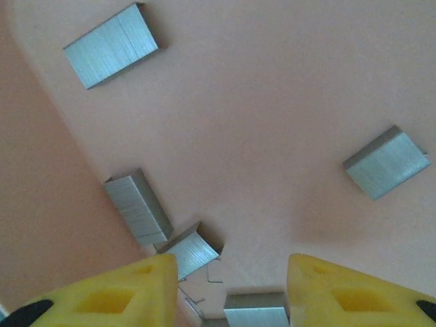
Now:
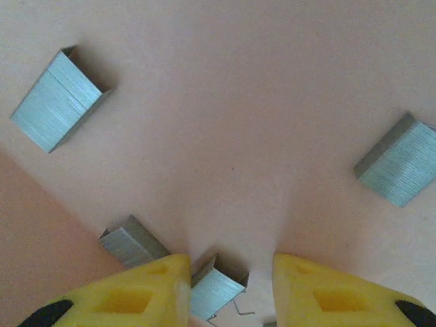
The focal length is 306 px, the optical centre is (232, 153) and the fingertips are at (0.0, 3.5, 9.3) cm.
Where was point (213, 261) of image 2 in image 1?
[198, 225]
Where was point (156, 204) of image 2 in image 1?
[165, 162]
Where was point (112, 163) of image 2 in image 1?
[139, 114]
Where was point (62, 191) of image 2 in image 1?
[83, 129]
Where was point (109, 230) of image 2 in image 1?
[115, 177]
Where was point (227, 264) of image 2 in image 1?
[211, 230]
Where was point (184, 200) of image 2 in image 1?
[191, 163]
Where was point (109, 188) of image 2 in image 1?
[128, 136]
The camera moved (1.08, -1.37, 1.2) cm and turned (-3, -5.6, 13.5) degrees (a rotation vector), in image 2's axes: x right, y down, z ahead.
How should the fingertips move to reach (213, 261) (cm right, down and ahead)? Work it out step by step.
Same point in image 1: (198, 225)
Lens distortion: small
Corrected for the turn = (198, 225) rotated by (3, 5.6, -13.5) degrees = (244, 211)
Parallax in y = 211 − 261 = -50 px
Pixels from centre = 211 − 153 = 58 px
Depth = (focal length × move down − pixels from centre × move ahead) ÷ parallax = (306 × (-1.37) − 58 × 1.2) ÷ (-50) = (-419.22 − 69.6) ÷ (-50) = -488.82 ÷ (-50) = 9.8 cm
Right of the camera = (x − centre x) × depth ÷ focal length = (213 − 232) × 9.8 ÷ 306 = -0.6 cm
Down from the camera = (y − centre y) × depth ÷ focal length = (261 − 153) × 9.8 ÷ 306 = 3.5 cm
Offset = (right, down, depth) − fingertips = (-0.6, 3.5, 9.8) − (0.0, 3.5, 9.3) = (-0.6, 0.0, 0.5) cm
Would the fingertips close on that exact spot? yes
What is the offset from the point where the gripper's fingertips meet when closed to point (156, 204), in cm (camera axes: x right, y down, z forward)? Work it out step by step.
Same point in image 1: (165, 162)
Lens distortion: small
Corrected for the turn = (165, 162) rotated by (3, 5.6, -13.5) degrees = (198, 158)
Parallax in y = 158 − 204 = -46 px
Pixels from centre = 158 − 153 = 5 px
Depth = (focal length × move down − pixels from centre × move ahead) ÷ parallax = (306 × (-1.37) − 5 × 1.2) ÷ (-46) = (-419.22 − 6) ÷ (-46) = -425.22 ÷ (-46) = 9.2 cm
Right of the camera = (x − centre x) × depth ÷ focal length = (156 − 232) × 9.2 ÷ 306 = -2.3 cm
Down from the camera = (y − centre y) × depth ÷ focal length = (204 − 153) × 9.2 ÷ 306 = 1.5 cm
Offset = (right, down, depth) − fingertips = (-2.3, 1.5, 9.2) − (0.0, 3.5, 9.3) = (-2.3, -2.0, -0.1) cm
Would the fingertips close on that exact spot? no
